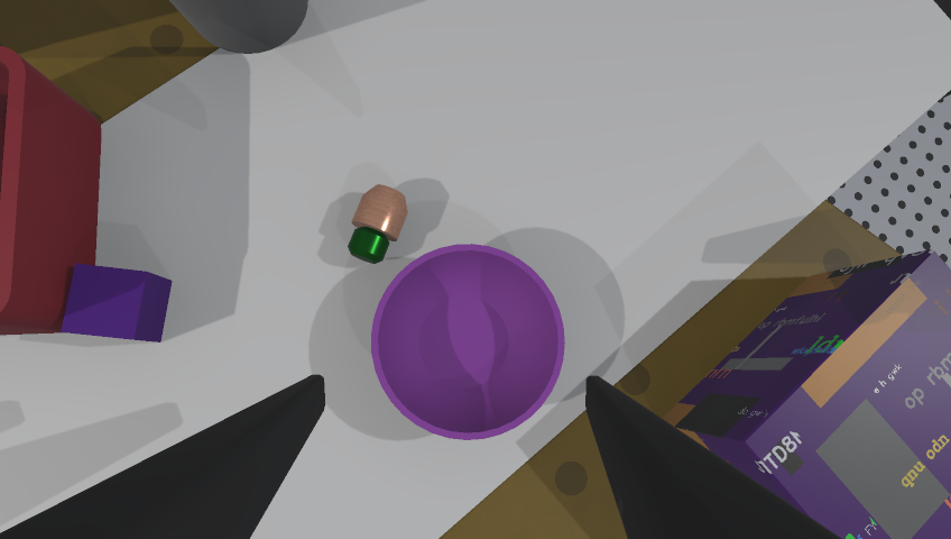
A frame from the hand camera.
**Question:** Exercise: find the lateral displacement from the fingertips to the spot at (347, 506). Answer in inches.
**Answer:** About 2.2 in to the left, I think.

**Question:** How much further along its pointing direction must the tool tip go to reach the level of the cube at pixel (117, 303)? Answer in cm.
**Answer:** The cube at pixel (117, 303): 9.5 cm.

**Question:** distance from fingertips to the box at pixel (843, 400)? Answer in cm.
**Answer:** My estimate: 16.5 cm.

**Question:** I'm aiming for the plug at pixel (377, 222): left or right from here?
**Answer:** I'd say left.

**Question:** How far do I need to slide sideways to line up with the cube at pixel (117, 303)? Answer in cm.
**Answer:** Maybe 14.7 cm to the left.

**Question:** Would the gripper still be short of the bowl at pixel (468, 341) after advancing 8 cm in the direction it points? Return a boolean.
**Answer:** true

